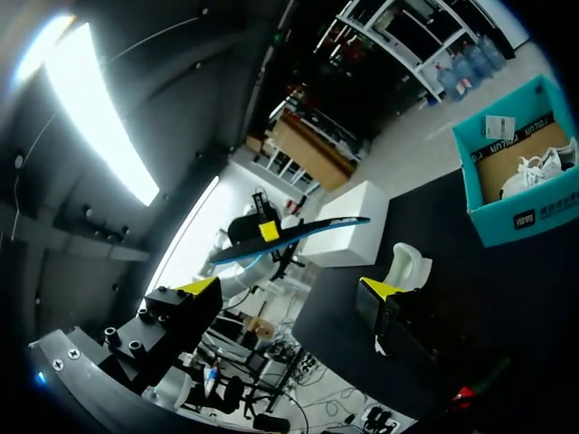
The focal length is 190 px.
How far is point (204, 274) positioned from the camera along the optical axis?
4.789 ft

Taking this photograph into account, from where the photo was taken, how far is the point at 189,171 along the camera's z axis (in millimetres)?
4739

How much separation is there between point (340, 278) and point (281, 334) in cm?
191.3

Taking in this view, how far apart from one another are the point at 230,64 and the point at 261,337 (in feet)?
15.279

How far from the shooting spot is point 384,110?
10.503ft

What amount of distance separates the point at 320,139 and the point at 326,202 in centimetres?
129.6

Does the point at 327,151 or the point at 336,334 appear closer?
the point at 336,334

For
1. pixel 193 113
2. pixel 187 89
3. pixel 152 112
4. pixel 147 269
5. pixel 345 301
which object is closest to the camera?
pixel 345 301

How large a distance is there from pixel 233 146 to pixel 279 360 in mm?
5344

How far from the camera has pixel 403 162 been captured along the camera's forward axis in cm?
211.2

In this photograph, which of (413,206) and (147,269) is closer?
(413,206)

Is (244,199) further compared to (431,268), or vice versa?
(244,199)

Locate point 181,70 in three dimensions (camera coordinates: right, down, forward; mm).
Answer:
(-1681, -2184, 1963)

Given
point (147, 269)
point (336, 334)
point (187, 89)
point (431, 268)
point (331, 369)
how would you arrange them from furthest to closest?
point (147, 269) → point (187, 89) → point (336, 334) → point (331, 369) → point (431, 268)

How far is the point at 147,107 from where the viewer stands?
1.879m

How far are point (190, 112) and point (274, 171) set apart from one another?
2.889 meters

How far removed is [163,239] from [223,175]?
2.405 metres

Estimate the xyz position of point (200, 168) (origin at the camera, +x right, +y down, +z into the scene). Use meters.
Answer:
(-2.546, -1.256, 4.866)

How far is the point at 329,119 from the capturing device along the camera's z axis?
130.29 inches

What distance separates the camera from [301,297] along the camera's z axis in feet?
8.372

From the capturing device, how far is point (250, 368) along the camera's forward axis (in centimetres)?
153.2

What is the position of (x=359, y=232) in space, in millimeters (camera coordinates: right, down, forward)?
(237, 67, 631)

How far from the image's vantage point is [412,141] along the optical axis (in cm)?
206.6
